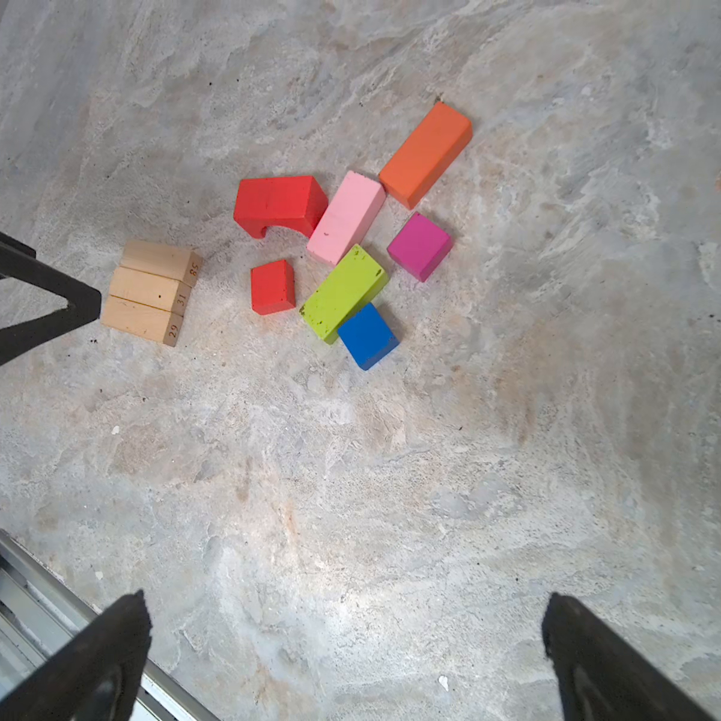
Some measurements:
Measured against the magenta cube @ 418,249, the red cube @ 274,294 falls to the left in the image.
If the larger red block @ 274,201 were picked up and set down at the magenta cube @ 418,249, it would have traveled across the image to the right.
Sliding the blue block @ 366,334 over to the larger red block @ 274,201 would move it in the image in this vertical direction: up.
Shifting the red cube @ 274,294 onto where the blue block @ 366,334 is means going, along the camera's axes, 7 centimeters right, 3 centimeters down and 3 centimeters back.
